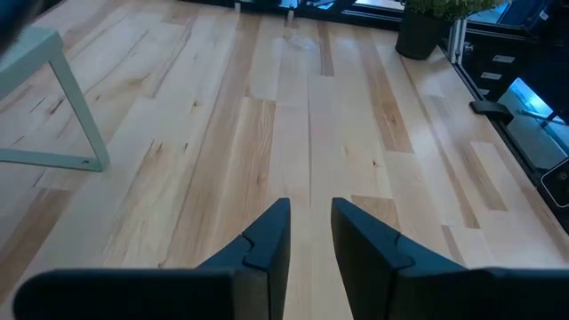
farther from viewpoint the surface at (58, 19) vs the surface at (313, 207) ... the surface at (58, 19)
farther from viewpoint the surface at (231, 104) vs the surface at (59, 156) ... the surface at (231, 104)
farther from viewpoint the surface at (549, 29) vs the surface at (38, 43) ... the surface at (549, 29)
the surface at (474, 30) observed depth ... 600 mm
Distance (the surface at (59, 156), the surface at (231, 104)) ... 193 mm
